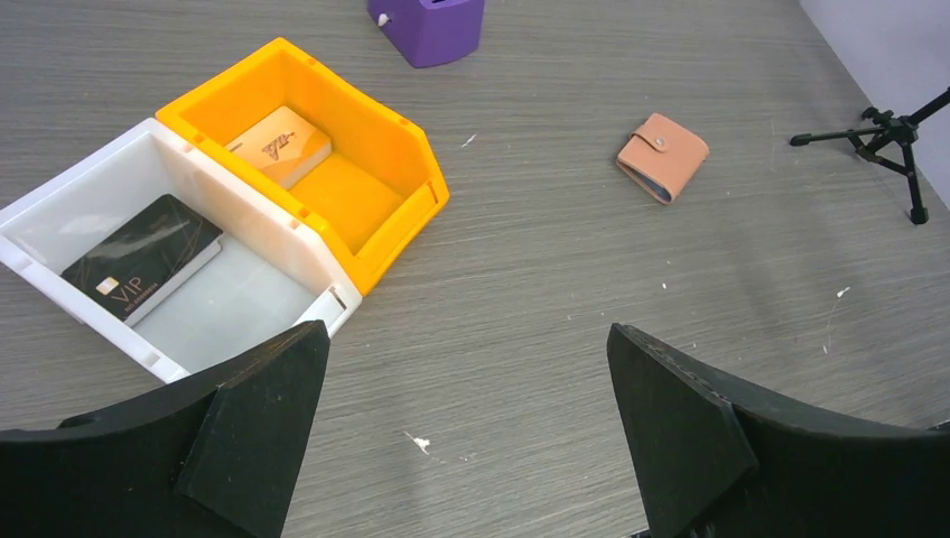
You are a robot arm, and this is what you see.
Query: Would the test x < width / 2 evaluate to true for the black card printed VIP?
Result: yes
Query: To make the centring error on the black card printed VIP worse, should the camera be rotated left or right?
Result: right
Query: If arms enter from the left and right edges of the photo and the nearer arm always does the grasp, should the right arm take the white case @ (271,283)?
Result: no
